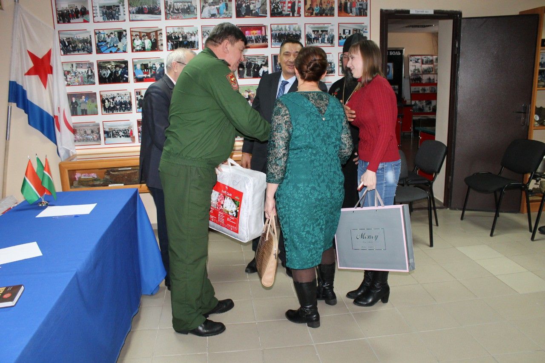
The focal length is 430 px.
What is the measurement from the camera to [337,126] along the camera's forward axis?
2.18 m

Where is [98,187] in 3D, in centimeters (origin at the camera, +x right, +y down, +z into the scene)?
(-165, 6, 404)

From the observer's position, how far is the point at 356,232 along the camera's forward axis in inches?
95.5

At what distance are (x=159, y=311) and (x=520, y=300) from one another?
2347 mm

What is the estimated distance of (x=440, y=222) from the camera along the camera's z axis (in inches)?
172

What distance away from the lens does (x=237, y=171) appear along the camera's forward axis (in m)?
2.38

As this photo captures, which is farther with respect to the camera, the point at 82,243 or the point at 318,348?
the point at 318,348

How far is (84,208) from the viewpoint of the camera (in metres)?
2.38

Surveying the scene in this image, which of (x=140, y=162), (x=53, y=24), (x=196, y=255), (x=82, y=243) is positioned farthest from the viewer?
(x=53, y=24)

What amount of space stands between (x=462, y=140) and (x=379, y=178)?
8.36 ft

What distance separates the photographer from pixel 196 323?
2416 millimetres

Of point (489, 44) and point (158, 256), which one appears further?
point (489, 44)

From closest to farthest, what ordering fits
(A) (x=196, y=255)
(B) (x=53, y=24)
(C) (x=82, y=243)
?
(C) (x=82, y=243) → (A) (x=196, y=255) → (B) (x=53, y=24)

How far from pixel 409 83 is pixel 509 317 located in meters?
9.18

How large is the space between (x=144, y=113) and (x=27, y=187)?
30.9 inches

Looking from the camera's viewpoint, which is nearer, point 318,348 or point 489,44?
point 318,348

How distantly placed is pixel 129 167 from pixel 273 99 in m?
1.71

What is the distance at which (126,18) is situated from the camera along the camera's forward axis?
13.2 feet

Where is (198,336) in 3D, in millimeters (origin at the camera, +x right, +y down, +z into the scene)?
(-429, 898, 2467)

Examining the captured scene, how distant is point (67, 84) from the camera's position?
4.08 meters

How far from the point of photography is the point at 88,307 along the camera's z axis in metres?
1.70

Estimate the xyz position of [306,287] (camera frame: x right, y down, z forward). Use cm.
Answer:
(19, 60, 240)

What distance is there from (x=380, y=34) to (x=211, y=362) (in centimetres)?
351
